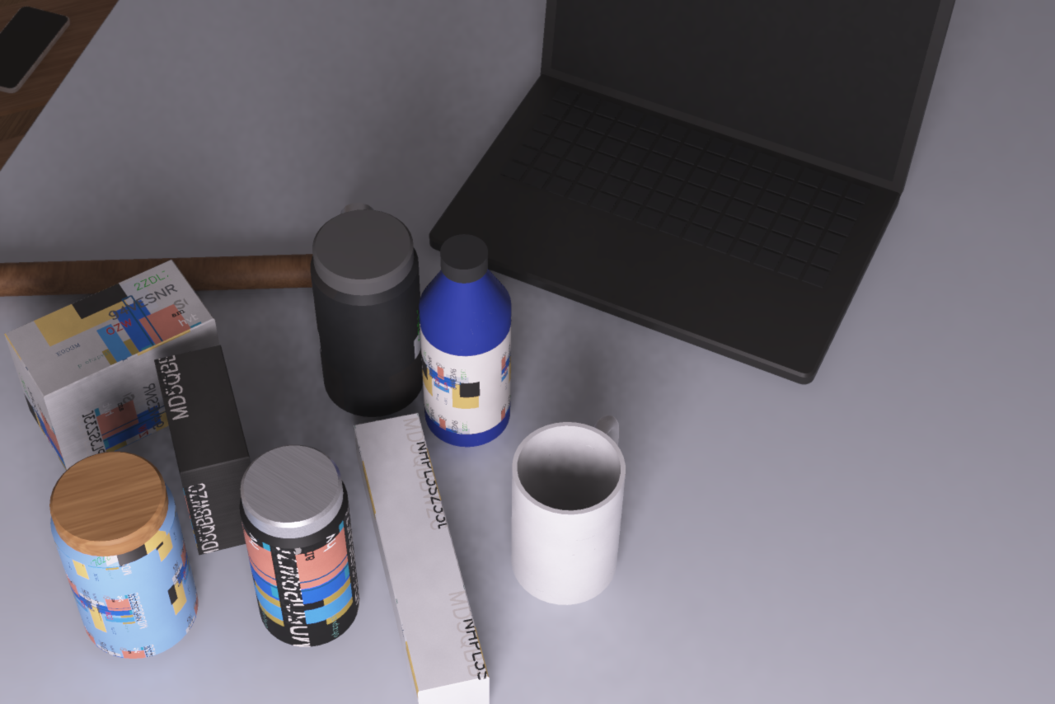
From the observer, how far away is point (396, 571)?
3.698 ft

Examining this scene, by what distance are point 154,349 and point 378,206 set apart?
0.860 feet

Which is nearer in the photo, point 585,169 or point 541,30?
point 585,169

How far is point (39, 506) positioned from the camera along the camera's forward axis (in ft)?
3.935

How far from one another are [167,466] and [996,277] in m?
0.622

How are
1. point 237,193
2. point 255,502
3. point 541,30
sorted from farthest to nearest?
point 541,30, point 237,193, point 255,502

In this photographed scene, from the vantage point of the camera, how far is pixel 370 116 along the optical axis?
144.1 cm

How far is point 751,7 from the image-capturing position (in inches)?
52.36

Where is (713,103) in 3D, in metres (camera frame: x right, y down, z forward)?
(0.145, -0.194, 1.401)

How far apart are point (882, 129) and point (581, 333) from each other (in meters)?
0.278

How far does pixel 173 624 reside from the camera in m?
1.112

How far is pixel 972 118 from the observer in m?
1.448

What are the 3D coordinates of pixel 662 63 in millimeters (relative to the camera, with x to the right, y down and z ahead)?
(105, -225, 1398)

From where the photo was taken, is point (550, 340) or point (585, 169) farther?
point (585, 169)

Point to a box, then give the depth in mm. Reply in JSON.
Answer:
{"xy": [206, 443], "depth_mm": 1119}

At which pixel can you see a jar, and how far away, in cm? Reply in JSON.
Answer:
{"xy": [368, 312], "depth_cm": 115.6}

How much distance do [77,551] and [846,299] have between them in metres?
0.583

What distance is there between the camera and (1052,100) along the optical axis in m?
1.463

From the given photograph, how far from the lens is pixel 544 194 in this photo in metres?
1.372
